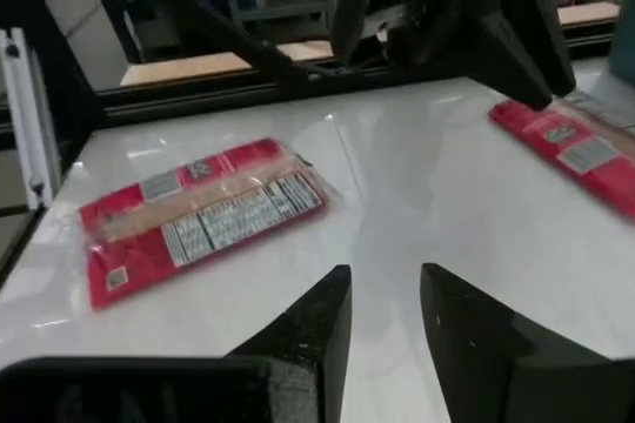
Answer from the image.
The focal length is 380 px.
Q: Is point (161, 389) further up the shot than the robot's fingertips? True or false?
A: False
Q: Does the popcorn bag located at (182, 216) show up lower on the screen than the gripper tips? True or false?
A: False
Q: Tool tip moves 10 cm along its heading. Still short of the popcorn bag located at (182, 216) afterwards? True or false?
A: true
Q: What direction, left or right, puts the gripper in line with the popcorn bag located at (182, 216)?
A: Left!
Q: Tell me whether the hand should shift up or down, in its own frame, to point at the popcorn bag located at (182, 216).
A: Down
